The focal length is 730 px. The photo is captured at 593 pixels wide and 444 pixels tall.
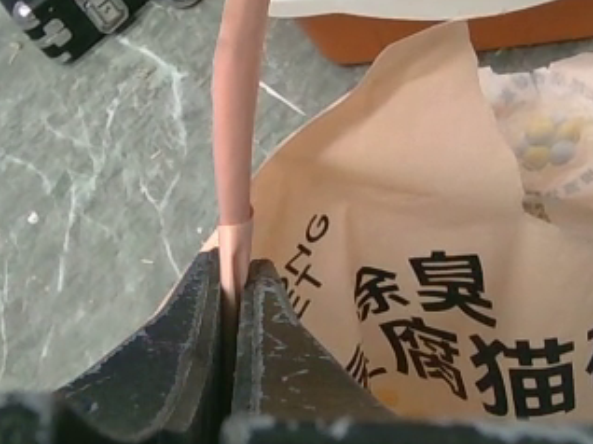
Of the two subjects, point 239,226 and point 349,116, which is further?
point 349,116

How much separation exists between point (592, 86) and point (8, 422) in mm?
218

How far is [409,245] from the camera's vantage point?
0.579 ft

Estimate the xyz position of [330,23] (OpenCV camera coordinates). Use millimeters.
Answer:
(20, -119, 432)

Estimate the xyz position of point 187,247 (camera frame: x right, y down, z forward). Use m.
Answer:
(-0.069, 0.015, 0.460)

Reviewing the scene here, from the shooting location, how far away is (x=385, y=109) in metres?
0.16

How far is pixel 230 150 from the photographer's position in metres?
0.12

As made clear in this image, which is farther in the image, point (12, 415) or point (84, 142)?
point (84, 142)

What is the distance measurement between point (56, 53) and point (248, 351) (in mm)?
523

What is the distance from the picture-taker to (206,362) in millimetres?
90

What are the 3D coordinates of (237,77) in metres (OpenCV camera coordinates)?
(-0.009, -0.023, 0.115)

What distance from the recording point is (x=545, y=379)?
0.636ft

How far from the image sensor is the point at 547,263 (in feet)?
0.57

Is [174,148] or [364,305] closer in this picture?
[364,305]

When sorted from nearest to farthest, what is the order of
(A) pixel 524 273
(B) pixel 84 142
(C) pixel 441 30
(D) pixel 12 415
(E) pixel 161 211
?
(D) pixel 12 415 → (C) pixel 441 30 → (A) pixel 524 273 → (E) pixel 161 211 → (B) pixel 84 142

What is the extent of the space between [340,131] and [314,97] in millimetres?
329

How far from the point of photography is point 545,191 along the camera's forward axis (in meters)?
0.22

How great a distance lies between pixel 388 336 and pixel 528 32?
299mm

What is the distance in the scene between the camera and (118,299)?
459mm

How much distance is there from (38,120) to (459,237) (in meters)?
0.46

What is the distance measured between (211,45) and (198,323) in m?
0.46

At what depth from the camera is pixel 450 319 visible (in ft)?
0.62

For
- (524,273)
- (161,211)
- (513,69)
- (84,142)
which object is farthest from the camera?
(84,142)
